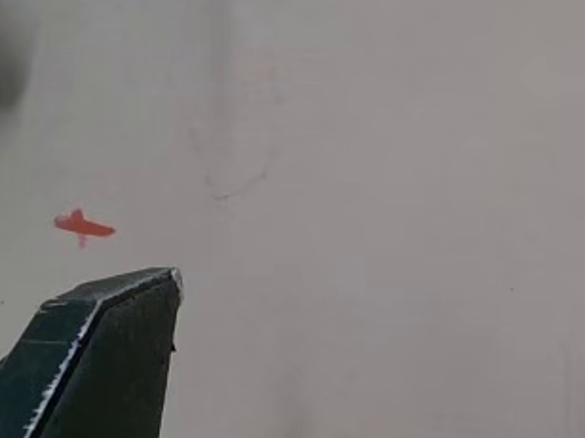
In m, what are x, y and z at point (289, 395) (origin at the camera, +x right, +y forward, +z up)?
(0.000, 0.184, -0.043)

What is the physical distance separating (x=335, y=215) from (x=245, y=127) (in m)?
0.042

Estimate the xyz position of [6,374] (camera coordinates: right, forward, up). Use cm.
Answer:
(-2.5, 6.8, -1.4)

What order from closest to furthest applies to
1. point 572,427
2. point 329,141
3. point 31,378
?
point 31,378
point 572,427
point 329,141

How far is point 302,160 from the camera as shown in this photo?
0.742ft

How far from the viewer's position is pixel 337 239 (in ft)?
0.688

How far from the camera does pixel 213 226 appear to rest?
21.2cm

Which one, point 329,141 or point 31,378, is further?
point 329,141

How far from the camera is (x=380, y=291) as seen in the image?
7.88 inches

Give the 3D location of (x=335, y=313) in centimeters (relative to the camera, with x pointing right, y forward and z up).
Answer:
(1.2, 19.6, -2.5)

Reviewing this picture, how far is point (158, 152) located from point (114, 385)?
15.5 centimetres

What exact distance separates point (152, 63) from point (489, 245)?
0.122m

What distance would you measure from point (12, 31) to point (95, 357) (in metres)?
0.208

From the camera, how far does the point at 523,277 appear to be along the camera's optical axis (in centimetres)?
20.3

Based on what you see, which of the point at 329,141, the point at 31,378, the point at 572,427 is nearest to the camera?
the point at 31,378

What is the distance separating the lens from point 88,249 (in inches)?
8.15

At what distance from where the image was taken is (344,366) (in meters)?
0.188

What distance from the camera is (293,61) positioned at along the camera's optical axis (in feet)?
0.818

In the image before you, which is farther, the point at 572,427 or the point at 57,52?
the point at 57,52

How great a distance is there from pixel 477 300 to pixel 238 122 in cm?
9.1

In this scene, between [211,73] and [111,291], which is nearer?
[111,291]

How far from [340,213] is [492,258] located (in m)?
0.045

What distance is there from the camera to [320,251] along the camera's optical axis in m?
0.208
